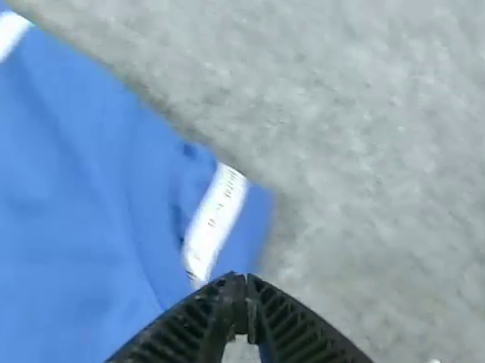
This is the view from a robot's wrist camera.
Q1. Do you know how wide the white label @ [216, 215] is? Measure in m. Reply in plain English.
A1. From the image, the width of the white label @ [216, 215] is estimated at 0.017 m.

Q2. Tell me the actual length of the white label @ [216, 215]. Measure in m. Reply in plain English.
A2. The object referred to as the white label @ [216, 215] is roughly 0.049 m long.

